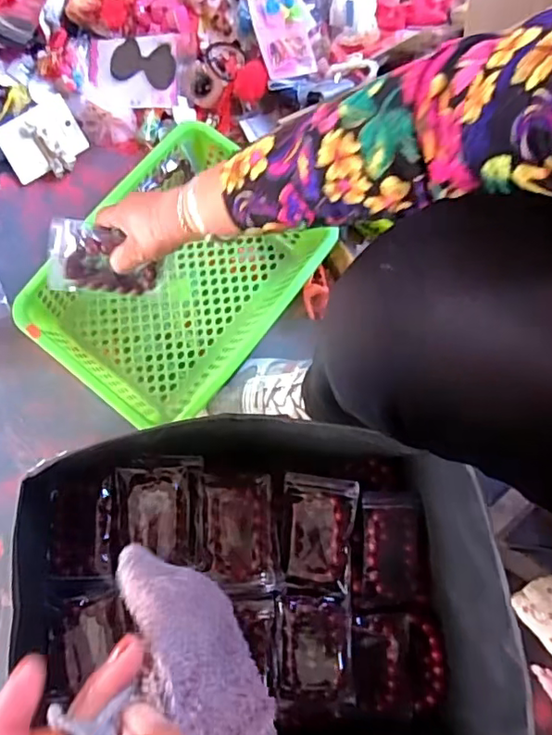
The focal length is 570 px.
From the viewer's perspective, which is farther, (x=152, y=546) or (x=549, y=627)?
(x=152, y=546)

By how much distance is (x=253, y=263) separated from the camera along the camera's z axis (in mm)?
723

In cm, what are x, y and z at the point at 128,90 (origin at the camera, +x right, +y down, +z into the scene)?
(-19.7, -36.5, 72.1)

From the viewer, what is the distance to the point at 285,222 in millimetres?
443

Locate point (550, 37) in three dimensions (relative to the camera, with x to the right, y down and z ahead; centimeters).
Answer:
(11.6, -14.4, 26.4)

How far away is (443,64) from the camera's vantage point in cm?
33.9

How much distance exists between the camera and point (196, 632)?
0.24 metres

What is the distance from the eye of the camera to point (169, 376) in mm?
683

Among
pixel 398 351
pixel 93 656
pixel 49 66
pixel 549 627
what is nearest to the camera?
pixel 398 351

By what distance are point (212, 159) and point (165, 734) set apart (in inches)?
25.18

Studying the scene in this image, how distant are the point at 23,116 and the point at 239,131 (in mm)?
281

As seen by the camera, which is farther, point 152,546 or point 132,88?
point 132,88

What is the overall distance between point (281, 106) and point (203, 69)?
0.11 meters

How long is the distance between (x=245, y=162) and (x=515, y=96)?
208 mm

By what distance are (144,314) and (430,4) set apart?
0.56m

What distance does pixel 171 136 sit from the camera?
67.3 centimetres

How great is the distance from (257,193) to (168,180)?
0.29 m

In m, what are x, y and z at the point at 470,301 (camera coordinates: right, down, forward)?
(0.086, -0.031, 0.278)

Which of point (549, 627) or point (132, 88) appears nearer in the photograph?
point (549, 627)

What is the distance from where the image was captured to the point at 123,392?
25.32 inches

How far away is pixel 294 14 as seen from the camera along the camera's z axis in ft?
2.36

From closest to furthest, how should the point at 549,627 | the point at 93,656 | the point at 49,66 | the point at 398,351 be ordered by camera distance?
the point at 398,351 → the point at 549,627 → the point at 93,656 → the point at 49,66

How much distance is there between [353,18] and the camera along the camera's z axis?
72.6 centimetres
